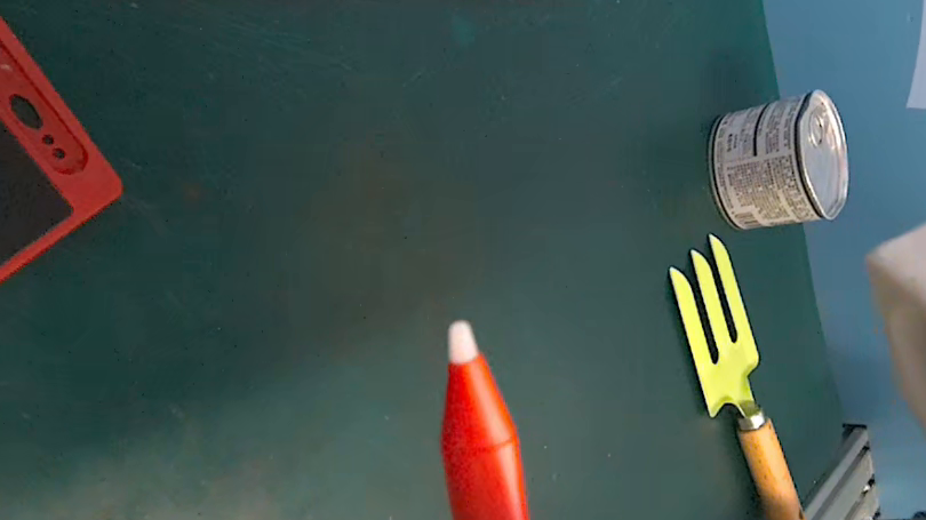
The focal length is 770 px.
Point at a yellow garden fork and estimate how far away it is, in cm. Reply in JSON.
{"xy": [726, 372], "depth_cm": 46.6}
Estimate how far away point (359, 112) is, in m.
0.279
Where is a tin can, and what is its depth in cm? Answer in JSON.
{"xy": [780, 167], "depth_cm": 44.8}
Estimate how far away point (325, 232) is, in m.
0.264
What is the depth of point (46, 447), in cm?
19.7
